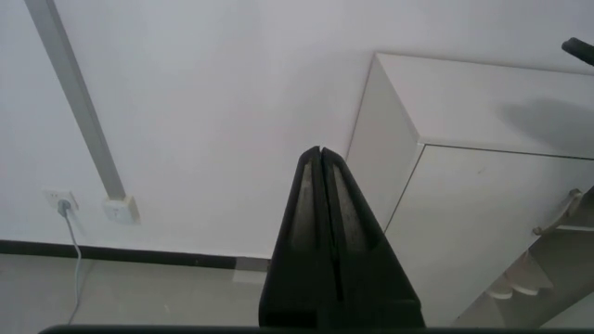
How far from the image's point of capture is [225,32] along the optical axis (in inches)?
20.11

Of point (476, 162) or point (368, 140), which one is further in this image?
point (368, 140)

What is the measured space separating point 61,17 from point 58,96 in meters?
0.161

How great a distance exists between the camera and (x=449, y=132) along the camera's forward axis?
32.8cm

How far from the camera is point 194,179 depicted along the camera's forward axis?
2.380ft

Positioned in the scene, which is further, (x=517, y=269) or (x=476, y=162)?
(x=517, y=269)

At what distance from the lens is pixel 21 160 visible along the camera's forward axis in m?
0.701

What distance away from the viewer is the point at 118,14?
496 mm

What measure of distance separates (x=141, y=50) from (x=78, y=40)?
0.106 m

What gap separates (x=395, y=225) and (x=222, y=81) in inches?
15.55

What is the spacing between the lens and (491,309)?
825 millimetres

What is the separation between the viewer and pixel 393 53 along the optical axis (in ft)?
1.739

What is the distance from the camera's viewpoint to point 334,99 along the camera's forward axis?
588 mm

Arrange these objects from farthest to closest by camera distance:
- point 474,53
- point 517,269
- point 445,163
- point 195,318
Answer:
1. point 195,318
2. point 517,269
3. point 474,53
4. point 445,163

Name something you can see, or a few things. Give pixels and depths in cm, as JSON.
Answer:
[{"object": "cabinet", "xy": [445, 102], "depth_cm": 38.8}]

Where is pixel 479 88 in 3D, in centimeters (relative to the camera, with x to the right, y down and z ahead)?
(26.5, -11.7, 43.6)

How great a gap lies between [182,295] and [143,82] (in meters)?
0.629

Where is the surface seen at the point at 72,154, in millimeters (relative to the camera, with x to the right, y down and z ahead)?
(-501, -34, 682)
